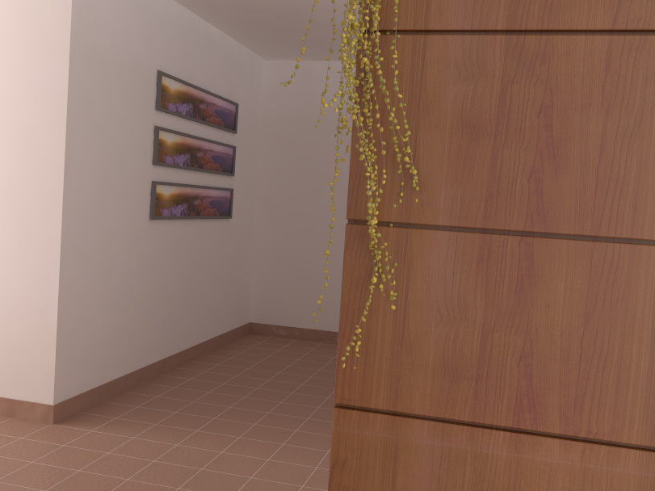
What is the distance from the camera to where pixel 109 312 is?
164 inches

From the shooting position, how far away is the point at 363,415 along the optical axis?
1542mm

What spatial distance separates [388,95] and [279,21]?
3789mm

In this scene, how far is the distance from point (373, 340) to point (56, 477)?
210 centimetres

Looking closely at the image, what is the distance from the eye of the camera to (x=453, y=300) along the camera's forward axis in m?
1.49

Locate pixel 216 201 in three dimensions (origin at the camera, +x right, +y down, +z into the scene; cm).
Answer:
(-87, -34, 559)

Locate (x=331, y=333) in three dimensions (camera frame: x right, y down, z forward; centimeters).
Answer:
(4, 78, 642)

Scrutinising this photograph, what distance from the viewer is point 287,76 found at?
6429mm

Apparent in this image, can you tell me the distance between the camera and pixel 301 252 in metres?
6.46

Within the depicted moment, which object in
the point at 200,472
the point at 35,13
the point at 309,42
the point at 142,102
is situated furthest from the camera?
the point at 309,42

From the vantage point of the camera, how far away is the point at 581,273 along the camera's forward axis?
1.43 metres

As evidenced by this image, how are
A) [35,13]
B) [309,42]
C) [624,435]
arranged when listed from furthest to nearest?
[309,42] → [35,13] → [624,435]

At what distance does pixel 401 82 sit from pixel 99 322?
3.07 m

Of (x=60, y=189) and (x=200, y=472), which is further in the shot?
(x=60, y=189)

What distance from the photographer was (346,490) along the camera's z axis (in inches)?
61.3

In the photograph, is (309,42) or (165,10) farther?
(309,42)

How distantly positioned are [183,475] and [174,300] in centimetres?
201

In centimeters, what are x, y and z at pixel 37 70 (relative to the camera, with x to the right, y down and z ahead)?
(-149, -90, 364)

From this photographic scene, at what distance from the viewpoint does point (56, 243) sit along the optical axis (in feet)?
12.0

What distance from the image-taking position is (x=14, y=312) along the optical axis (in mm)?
3732

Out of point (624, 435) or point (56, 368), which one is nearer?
point (624, 435)

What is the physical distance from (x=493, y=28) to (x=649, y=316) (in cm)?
64

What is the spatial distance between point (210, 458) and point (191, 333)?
2.05 meters
